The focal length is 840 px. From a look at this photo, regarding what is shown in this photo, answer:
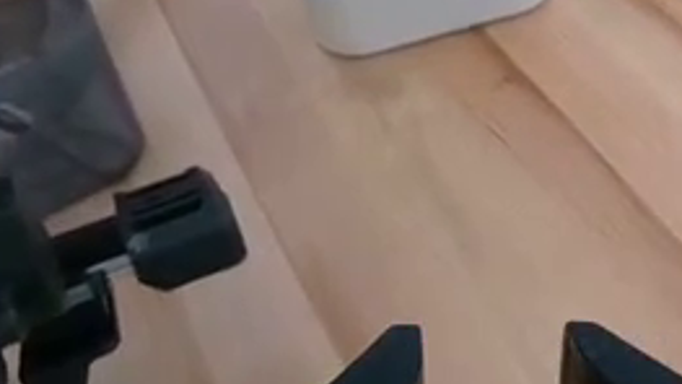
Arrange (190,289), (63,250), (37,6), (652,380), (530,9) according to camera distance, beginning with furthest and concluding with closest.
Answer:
1. (530,9)
2. (37,6)
3. (190,289)
4. (63,250)
5. (652,380)

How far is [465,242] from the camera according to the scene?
341 mm

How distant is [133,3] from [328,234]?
21.2 centimetres

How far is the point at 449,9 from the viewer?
40.5 cm

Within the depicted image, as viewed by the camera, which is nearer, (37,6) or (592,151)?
(592,151)

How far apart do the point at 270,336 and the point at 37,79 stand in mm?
138

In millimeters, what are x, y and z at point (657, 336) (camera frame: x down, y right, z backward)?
(53, 116, -297)

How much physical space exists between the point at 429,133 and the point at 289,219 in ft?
0.246

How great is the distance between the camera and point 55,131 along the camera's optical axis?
14.45 inches

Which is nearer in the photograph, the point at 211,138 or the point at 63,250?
the point at 63,250

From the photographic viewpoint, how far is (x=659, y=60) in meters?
0.383

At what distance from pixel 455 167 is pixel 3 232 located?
20.4 centimetres

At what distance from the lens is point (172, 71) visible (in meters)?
0.446

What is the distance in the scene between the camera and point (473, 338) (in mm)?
313

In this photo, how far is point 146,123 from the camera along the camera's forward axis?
425mm

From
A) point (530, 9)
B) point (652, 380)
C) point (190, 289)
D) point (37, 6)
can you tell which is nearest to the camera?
point (652, 380)

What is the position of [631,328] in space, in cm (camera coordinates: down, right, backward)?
(5.0, 10.8, -30.2)

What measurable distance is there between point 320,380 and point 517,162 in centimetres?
12.7

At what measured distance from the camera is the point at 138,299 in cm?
35.8

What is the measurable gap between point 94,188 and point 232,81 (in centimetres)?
8.6

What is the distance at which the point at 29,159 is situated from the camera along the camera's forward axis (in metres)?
0.369

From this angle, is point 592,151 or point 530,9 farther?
point 530,9

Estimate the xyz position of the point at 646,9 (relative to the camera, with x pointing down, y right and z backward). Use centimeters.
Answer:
(-9.1, 15.2, -40.6)
